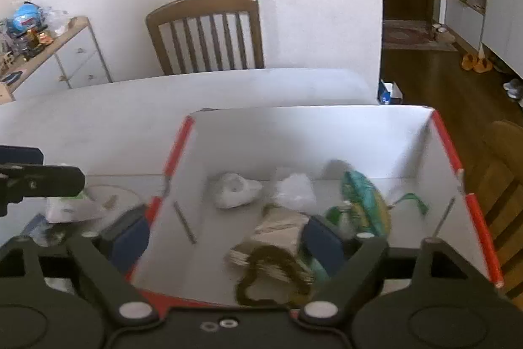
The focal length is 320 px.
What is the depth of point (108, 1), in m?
1.198
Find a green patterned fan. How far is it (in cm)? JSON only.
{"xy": [365, 201], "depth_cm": 27.8}
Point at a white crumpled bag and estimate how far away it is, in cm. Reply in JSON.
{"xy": [293, 190], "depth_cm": 35.0}
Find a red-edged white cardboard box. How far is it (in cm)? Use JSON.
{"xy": [447, 150], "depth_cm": 24.9}
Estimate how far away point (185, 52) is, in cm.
130.7
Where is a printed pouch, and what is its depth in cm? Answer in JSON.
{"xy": [279, 228], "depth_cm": 29.3}
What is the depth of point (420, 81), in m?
1.821
